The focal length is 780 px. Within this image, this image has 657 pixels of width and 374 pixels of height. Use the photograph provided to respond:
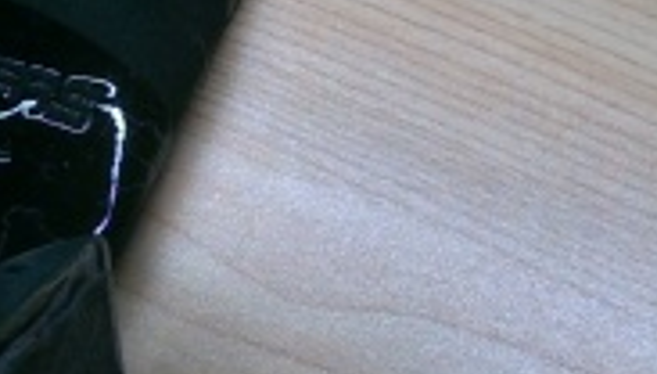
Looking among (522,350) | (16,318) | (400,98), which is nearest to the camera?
(16,318)

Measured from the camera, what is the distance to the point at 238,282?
4.25 inches

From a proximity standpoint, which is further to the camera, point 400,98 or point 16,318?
point 400,98

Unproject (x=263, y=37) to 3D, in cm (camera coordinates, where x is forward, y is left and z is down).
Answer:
(12.9, 1.0, -2.4)

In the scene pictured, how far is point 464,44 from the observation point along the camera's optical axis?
125 millimetres

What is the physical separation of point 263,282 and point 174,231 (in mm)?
15

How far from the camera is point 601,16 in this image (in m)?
0.126

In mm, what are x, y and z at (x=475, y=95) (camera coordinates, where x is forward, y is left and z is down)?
(120, -23, -14)

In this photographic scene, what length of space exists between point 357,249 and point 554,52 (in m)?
0.046

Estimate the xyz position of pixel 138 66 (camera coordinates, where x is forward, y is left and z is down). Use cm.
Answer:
(11.4, 2.7, -1.7)

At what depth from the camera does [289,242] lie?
4.34 inches

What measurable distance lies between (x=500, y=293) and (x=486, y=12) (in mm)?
49

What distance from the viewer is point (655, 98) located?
0.117 m

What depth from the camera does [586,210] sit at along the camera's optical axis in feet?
0.357

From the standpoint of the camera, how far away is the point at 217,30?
124 millimetres

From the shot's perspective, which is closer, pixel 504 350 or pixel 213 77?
pixel 504 350

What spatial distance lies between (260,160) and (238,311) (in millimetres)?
24

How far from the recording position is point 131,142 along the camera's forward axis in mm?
109

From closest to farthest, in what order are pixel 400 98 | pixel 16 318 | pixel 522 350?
pixel 16 318 → pixel 522 350 → pixel 400 98

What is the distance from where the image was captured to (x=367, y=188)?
11.3 centimetres

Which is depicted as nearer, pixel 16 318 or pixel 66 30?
pixel 16 318

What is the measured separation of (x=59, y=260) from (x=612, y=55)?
8.8 centimetres
